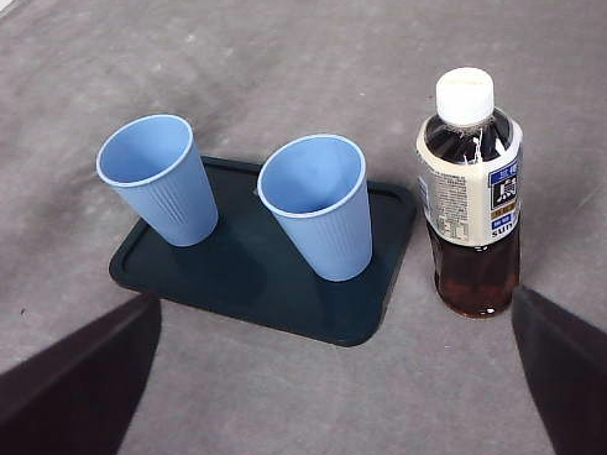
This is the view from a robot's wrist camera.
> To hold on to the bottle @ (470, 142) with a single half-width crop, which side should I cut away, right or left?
Left.
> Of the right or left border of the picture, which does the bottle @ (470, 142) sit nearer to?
Right.
